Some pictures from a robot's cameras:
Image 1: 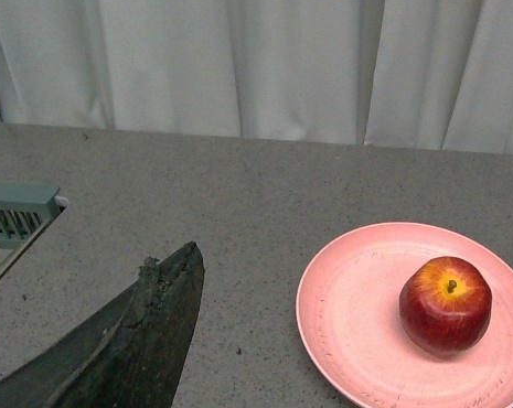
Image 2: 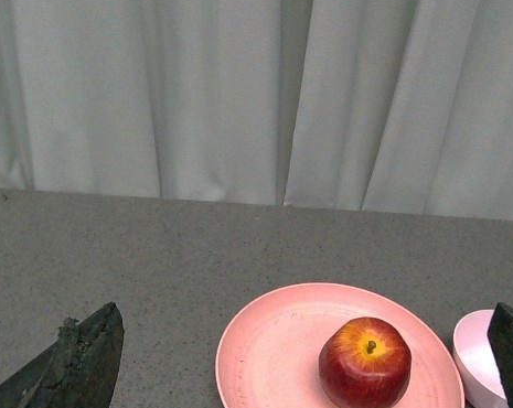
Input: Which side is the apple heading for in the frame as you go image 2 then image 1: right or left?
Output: Right
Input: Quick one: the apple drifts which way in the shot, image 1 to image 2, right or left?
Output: Left
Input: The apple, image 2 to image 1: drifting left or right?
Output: Right
